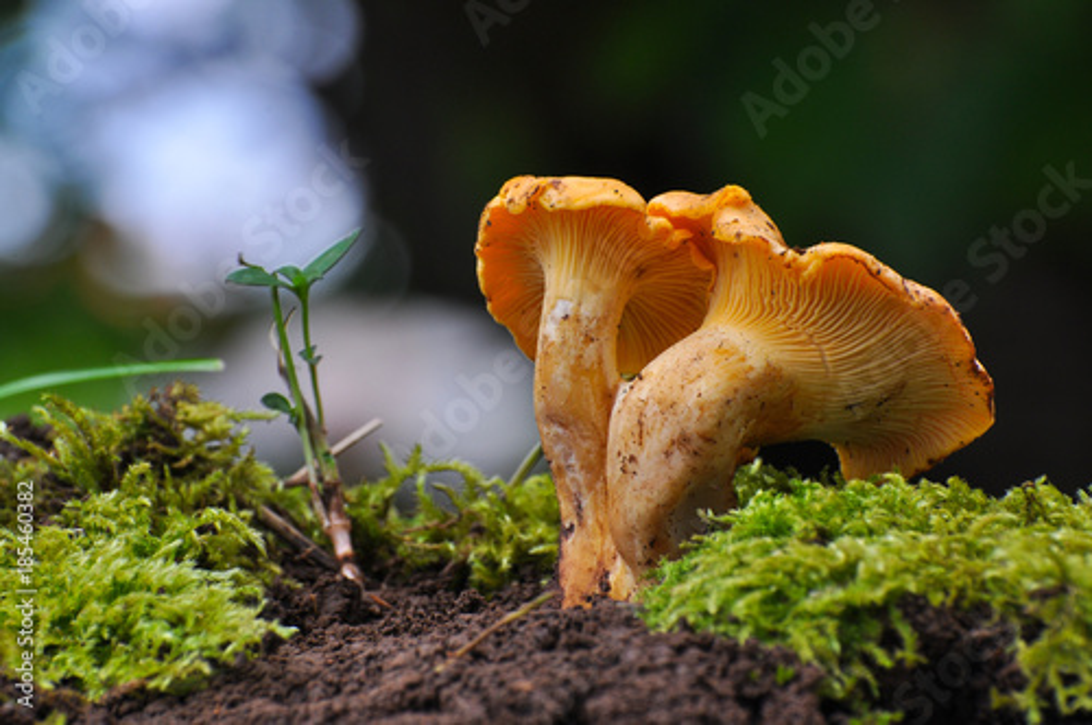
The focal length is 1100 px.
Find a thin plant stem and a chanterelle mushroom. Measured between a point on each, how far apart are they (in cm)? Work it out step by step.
Thin plant stem: at (298, 409), depth ≈ 16.2 cm
Chanterelle mushroom: at (586, 330), depth ≈ 15.2 cm
Gap across the image ≈ 4.3 cm
Depth gap = 16.2 - 15.2 = 1.0 cm
Straight-line distance = √(gap across the image² + depth gap²) = √(4.3² + 1.0²) = 4.4 cm
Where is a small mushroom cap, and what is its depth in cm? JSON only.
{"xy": [841, 339], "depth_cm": 14.4}
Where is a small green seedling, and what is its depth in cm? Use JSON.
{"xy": [298, 400], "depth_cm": 16.3}
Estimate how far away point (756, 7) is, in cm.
19.6
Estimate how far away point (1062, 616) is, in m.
0.104
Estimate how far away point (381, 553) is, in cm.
17.2
